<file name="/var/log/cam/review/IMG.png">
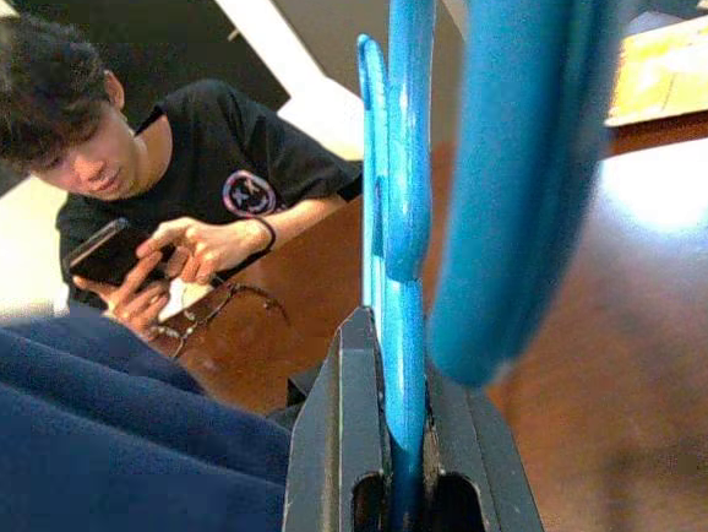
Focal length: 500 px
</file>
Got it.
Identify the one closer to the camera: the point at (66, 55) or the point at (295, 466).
The point at (295, 466) is nearer the lens.

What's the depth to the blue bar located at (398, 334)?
I'd say 7.1 centimetres.

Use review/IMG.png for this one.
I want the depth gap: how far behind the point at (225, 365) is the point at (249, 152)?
Roughly 39.1 centimetres.

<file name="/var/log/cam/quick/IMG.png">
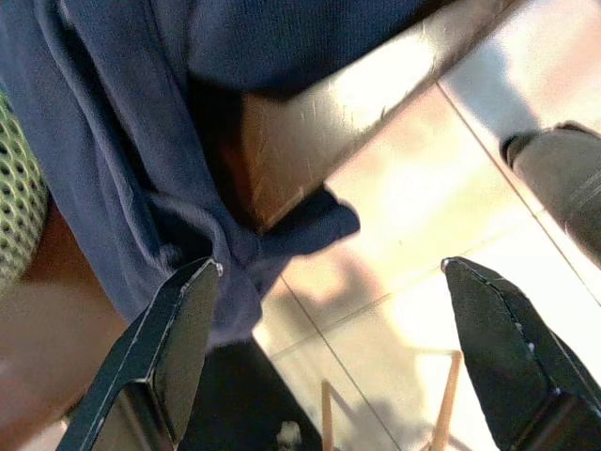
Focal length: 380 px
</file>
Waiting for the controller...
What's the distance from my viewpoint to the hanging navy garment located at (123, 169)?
Somewhere near 14.9 centimetres.

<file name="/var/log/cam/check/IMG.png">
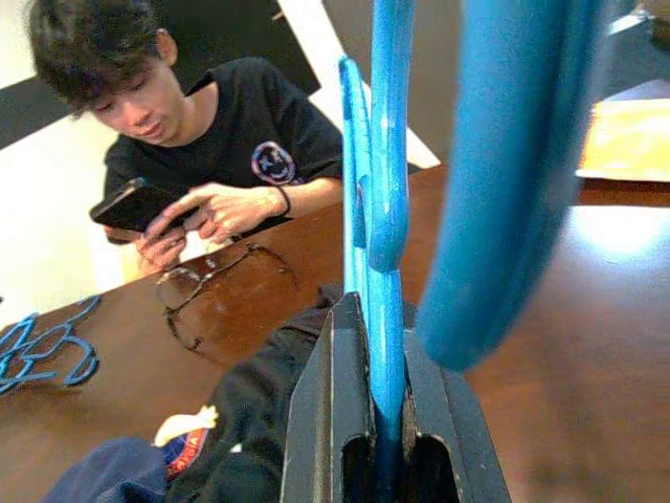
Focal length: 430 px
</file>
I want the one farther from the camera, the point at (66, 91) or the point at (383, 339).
The point at (66, 91) is farther.

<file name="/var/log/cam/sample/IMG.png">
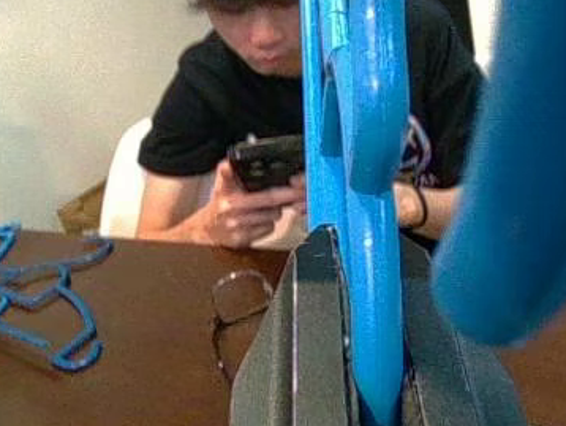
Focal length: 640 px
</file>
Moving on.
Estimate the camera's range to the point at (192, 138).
I'd estimate 86.7 centimetres.

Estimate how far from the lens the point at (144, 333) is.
That's 56.8 centimetres.

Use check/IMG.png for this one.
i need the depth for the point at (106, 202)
I'd estimate 47.3 centimetres.

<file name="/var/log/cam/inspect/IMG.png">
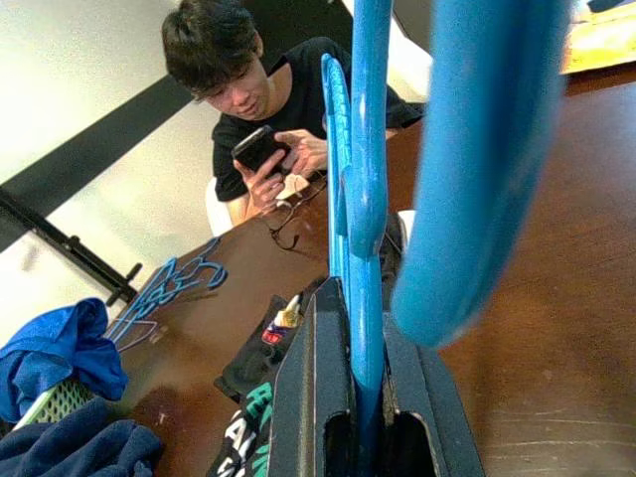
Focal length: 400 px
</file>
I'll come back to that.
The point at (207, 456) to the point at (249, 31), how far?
Roughly 72.4 centimetres.

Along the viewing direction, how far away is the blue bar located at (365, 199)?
I'd estimate 6.9 centimetres.

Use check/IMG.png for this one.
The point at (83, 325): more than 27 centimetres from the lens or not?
yes

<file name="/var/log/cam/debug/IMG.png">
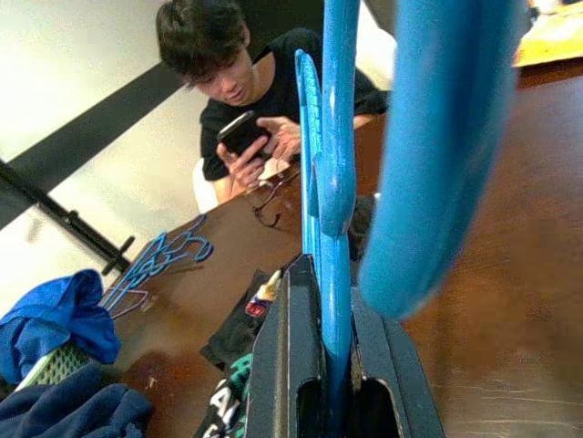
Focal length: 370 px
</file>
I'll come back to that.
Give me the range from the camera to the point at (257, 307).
Somewhere near 38.1 centimetres.

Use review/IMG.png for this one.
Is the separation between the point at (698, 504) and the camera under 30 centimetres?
yes

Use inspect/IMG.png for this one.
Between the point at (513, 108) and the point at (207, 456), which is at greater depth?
The point at (207, 456) is further away.

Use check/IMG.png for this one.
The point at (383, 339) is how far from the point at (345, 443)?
Roughly 1.7 centimetres.

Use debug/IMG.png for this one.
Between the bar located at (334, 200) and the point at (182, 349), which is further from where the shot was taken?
The point at (182, 349), it's more distant.

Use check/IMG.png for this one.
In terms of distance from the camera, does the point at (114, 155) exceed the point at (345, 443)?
yes

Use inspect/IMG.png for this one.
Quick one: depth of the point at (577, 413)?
About 17.9 centimetres from the camera.

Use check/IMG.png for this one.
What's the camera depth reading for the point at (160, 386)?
I'd estimate 39.9 centimetres.

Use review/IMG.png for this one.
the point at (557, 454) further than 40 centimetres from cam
no

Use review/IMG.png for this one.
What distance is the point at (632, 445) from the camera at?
It's 18.2 centimetres away.

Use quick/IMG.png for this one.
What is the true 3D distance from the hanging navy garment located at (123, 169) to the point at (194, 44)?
About 5.5 centimetres, straight-line.

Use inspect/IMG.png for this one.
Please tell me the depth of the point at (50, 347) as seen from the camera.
I'd say 49.1 centimetres.

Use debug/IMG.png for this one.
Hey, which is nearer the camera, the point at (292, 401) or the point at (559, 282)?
The point at (292, 401) is nearer.

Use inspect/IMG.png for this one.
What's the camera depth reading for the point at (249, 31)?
I'd say 77.3 centimetres.

